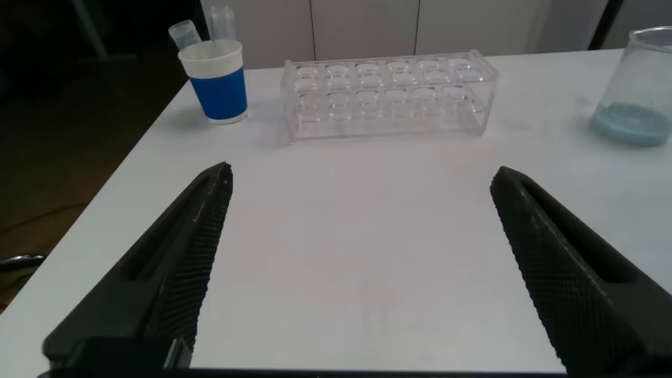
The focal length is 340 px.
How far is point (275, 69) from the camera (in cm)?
59.9
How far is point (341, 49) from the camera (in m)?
1.355
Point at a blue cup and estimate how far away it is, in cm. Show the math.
Pixel: (225, 103)
Opposite edges: (209, 40), (216, 123)
Size in the image = sqrt((216 - 209)^2 + (123 - 40)^2) = 83 px
Physical size: about 10.5 cm
Depth = focal length * physical size / size in the image = 340 * 10.5 / 83 = 43.0 cm
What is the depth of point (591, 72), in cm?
51.3
